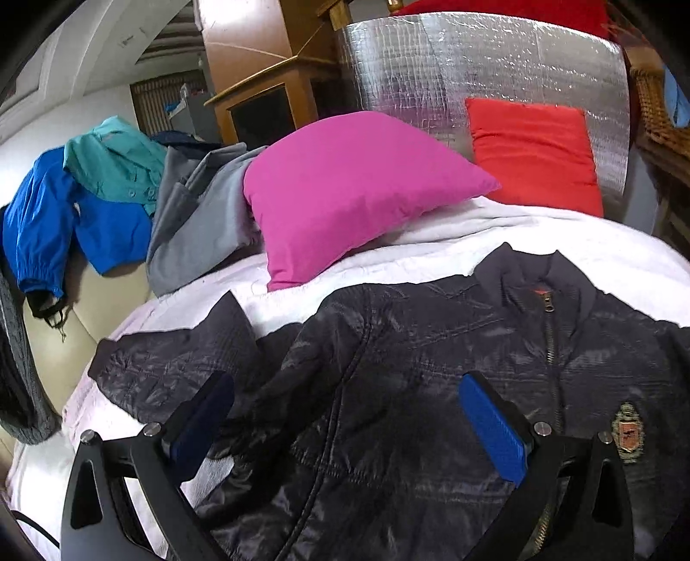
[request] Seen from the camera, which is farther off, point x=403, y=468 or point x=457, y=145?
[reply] point x=457, y=145
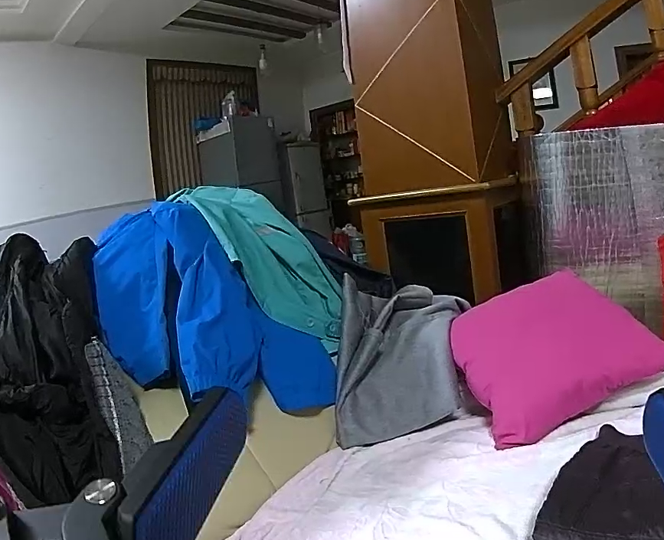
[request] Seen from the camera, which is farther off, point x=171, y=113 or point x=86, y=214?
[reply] point x=171, y=113
